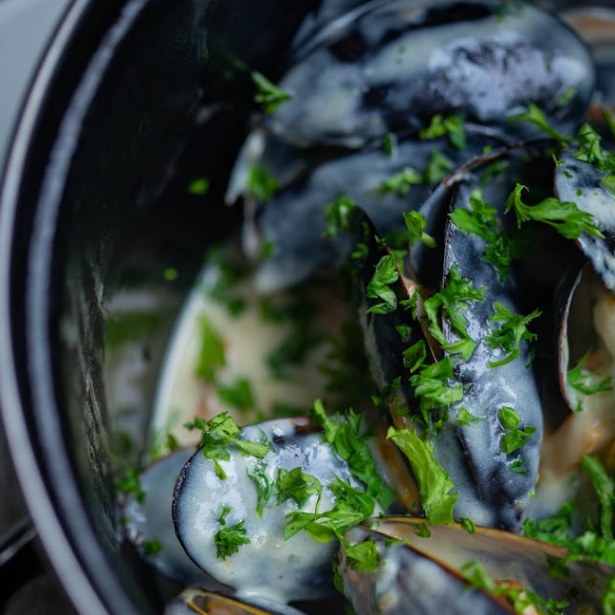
**Along whichever side is longest, how long is the open mussel shell @ column 493, row 368? Answer in m. Just the number.**
0.053

**Give the depth of the open mussel shell @ column 493, row 368 relative to the camera. Answer in m. Just the number.**
0.224

